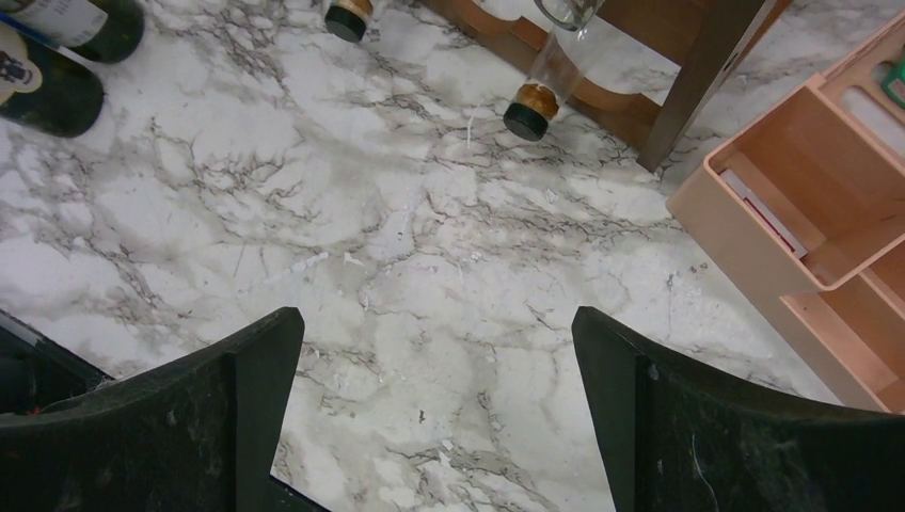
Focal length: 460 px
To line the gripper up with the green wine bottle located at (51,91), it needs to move 33.9 centimeters to the left.
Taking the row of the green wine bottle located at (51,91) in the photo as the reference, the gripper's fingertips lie below it.
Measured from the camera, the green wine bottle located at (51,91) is 39.1 centimeters away.
